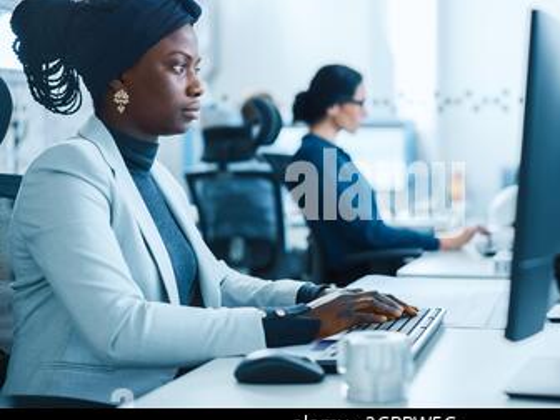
Q: The computer mouse length? Answer in a sentence.
A: The length of the computer mouse is about 0.4 ft.
